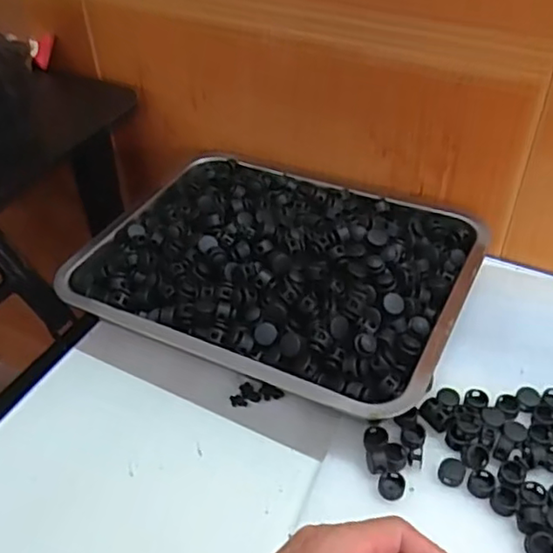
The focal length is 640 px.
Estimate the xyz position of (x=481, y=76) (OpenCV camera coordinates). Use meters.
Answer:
(0.164, -0.160, 0.507)

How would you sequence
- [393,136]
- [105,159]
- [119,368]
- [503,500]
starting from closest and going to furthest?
[503,500] < [119,368] < [393,136] < [105,159]

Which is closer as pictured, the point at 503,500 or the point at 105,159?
the point at 503,500

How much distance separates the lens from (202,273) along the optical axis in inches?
19.71

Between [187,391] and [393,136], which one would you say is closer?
[187,391]

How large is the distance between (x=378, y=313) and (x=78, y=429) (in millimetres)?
239

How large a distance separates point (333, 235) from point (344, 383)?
0.130 metres

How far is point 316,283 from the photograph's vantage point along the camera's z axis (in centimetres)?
47.7

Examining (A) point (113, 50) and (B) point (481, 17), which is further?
(A) point (113, 50)

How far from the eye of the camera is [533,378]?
0.484m

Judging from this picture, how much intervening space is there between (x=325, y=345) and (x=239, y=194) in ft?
0.653

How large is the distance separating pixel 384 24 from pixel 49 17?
1.256 feet

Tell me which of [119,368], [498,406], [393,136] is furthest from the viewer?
[393,136]

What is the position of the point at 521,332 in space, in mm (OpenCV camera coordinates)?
(199, 46, 516)

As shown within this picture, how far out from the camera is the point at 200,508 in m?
0.425

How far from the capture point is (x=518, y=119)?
0.512 meters

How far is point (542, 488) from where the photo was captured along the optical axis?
41.0 centimetres

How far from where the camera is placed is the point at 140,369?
0.513 metres

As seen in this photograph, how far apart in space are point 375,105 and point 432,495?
0.331m

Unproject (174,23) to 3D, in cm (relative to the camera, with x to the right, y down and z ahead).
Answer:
(-9.9, -24.7, 62.2)

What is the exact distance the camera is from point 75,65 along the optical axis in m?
0.704

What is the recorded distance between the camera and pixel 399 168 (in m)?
0.590

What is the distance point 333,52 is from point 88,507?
1.364ft
